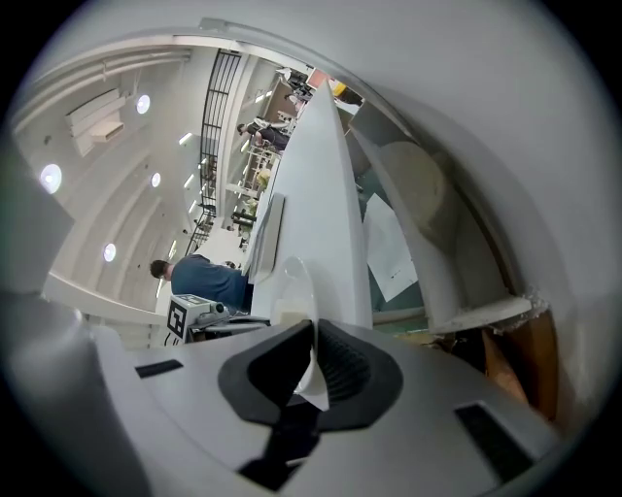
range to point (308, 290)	136mm
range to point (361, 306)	113mm
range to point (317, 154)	240mm
